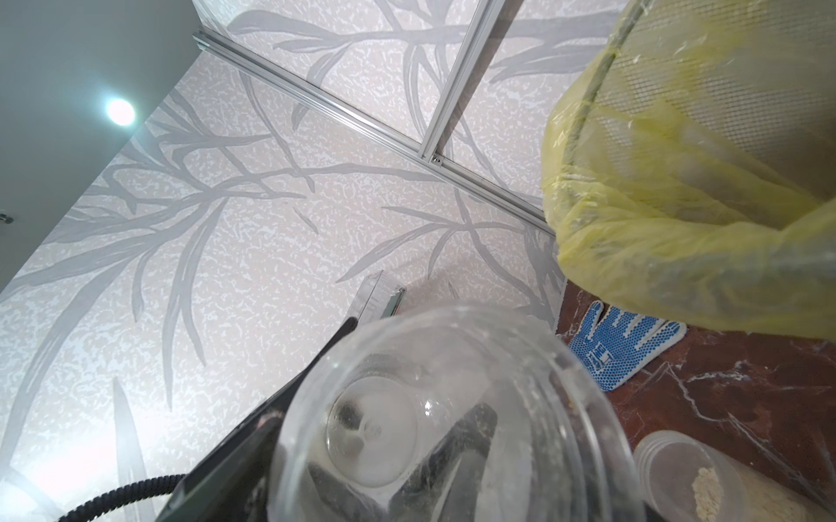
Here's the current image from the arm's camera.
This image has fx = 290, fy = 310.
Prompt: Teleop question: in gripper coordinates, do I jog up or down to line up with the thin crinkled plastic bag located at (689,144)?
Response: It's up.

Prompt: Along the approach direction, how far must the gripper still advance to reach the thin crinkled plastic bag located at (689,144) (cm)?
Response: 17.5 centimetres ahead.

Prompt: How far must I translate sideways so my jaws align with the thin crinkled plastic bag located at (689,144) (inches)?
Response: I'd say 8.3 inches right.

